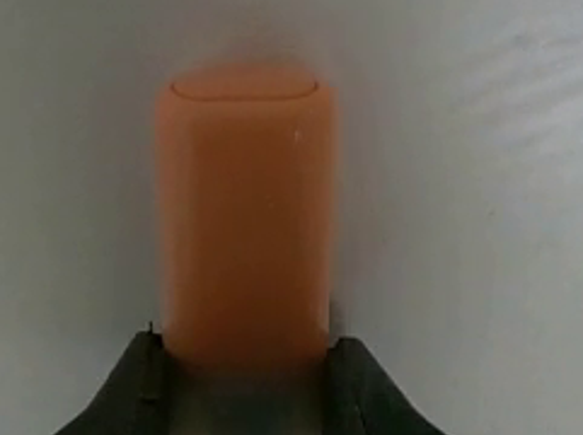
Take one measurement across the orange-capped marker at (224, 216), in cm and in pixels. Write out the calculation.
Real size ≈ 2.2 cm
Endpoints: (160, 216), (332, 216)
Size in pixels = 332 - 160 = 172 px
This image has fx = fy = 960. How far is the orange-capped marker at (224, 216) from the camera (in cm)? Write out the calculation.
Depth = focal length · real size / size in pixels = 960 · 2.2 / 172 = 12.3 cm
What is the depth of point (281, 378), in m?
0.134
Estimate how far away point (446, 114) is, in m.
0.132
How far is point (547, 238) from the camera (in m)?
0.142
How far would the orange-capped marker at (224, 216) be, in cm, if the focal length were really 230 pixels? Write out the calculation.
Depth = focal length · real size / size in pixels = 230 · 2.2 / 172 = 2.9 cm
